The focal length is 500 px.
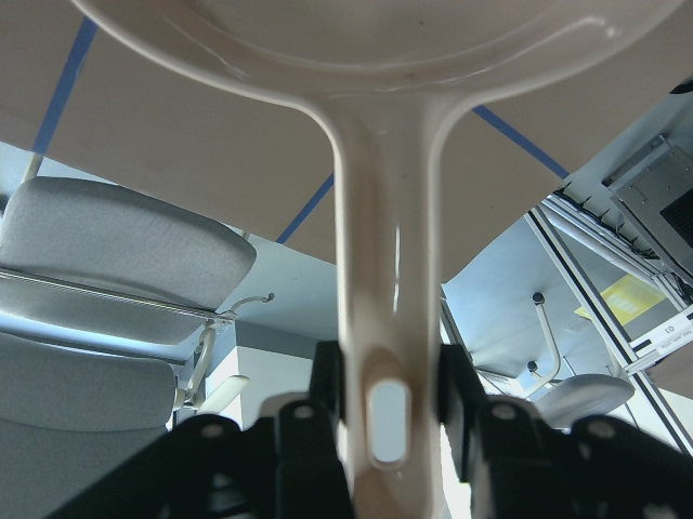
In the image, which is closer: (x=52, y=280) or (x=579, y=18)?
(x=579, y=18)

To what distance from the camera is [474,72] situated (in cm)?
15.8

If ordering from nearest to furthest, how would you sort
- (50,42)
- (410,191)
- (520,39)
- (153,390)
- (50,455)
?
(410,191)
(520,39)
(50,42)
(50,455)
(153,390)

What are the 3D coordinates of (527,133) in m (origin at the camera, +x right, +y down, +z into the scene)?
(0.171, -0.121, 0.485)

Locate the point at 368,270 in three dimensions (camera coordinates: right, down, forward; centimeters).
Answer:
(0.5, 0.4, 14.7)

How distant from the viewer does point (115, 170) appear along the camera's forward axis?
0.436 meters

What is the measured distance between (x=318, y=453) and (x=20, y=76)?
40.1 centimetres

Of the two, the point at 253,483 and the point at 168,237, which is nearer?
the point at 253,483

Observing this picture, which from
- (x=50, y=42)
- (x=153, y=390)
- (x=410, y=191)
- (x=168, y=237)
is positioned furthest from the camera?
(x=153, y=390)

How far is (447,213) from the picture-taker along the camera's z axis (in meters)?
0.539

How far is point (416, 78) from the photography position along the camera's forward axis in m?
0.159

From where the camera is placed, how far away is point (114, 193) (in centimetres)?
94.2

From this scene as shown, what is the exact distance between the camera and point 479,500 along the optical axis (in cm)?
9.5

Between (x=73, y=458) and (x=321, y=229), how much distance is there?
1.035 metres

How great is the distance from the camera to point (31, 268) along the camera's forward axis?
100.9cm

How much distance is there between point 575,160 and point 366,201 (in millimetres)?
446

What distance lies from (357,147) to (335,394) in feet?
0.229

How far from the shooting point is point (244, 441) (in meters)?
0.102

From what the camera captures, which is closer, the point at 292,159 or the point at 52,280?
the point at 292,159

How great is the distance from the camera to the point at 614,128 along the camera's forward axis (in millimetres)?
499

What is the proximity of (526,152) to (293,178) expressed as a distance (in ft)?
0.769

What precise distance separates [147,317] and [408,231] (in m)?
1.144

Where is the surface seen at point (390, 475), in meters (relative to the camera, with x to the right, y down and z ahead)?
(0.012, 0.064, 0.148)
